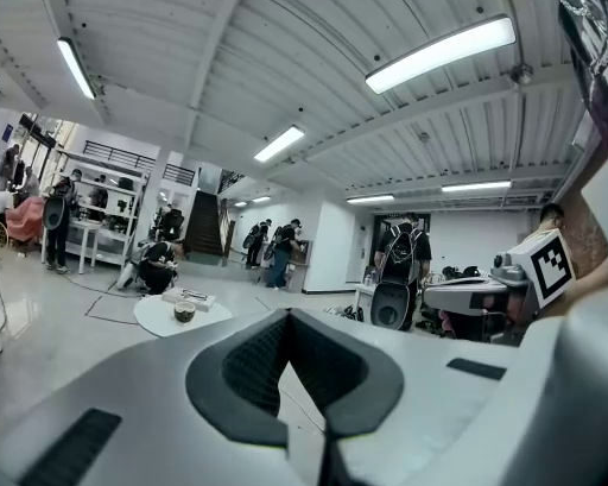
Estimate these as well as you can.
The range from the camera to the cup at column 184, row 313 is 2.2 ft.
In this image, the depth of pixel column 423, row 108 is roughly 4.8 ft.
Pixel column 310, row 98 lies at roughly 5.8 ft from the camera.
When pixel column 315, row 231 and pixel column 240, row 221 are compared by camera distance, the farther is pixel column 240, row 221.
